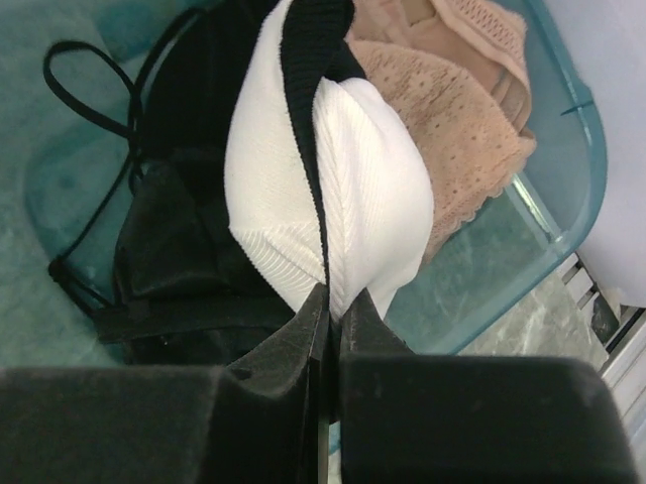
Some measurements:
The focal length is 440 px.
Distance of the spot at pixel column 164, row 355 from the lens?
~23.9 centimetres
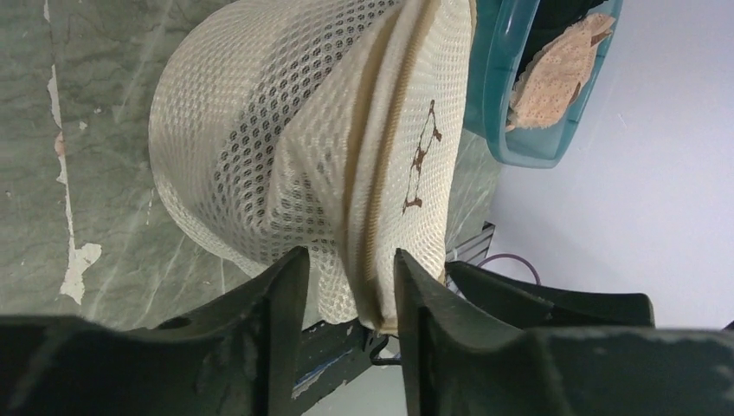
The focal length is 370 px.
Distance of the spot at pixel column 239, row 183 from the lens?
~14.7 centimetres
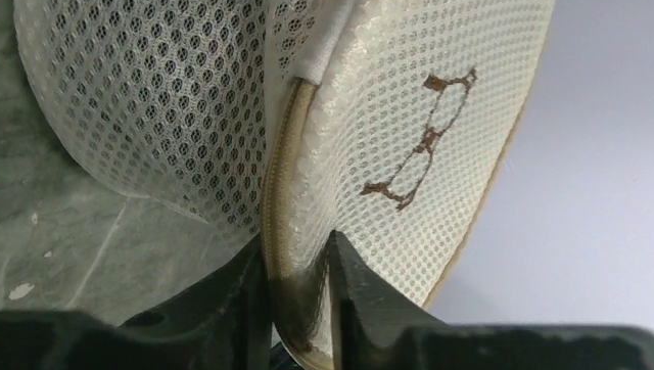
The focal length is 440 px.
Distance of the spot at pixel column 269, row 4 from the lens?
~10.4 centimetres
